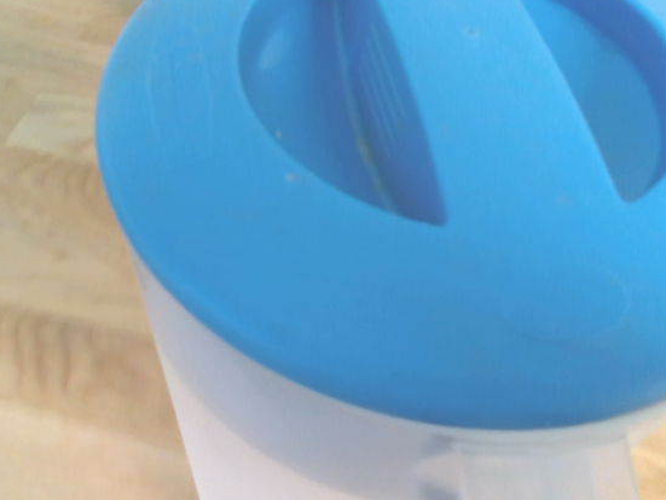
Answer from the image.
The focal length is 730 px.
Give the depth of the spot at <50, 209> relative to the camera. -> 16.2 inches
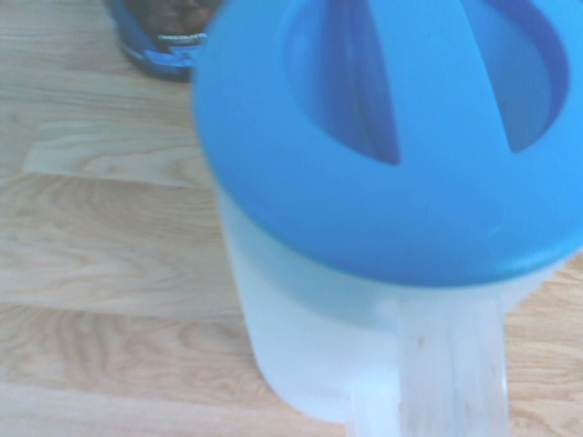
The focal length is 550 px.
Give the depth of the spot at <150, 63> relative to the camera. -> 16.6 inches
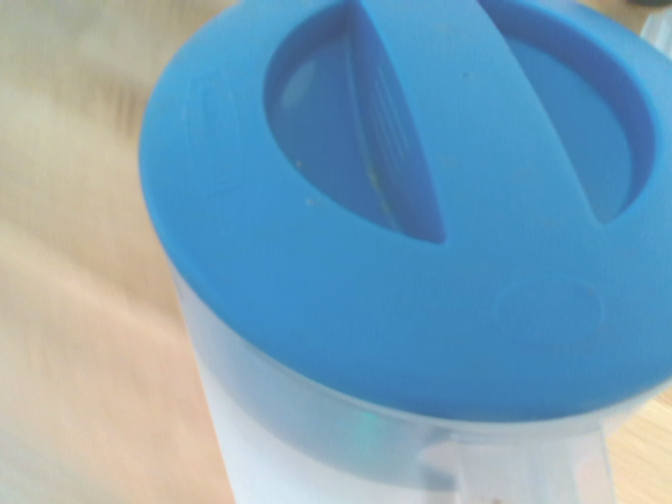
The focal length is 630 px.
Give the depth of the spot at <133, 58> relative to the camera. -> 20.7 inches
